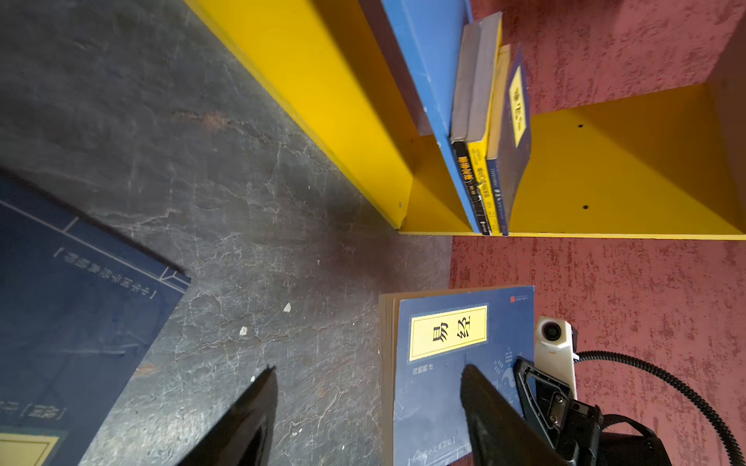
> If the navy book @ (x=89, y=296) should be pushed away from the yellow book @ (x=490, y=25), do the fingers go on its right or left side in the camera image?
right
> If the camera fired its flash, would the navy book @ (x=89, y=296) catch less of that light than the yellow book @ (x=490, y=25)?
no
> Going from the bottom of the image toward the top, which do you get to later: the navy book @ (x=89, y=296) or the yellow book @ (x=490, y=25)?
the yellow book
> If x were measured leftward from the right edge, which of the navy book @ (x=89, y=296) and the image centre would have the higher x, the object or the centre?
the object
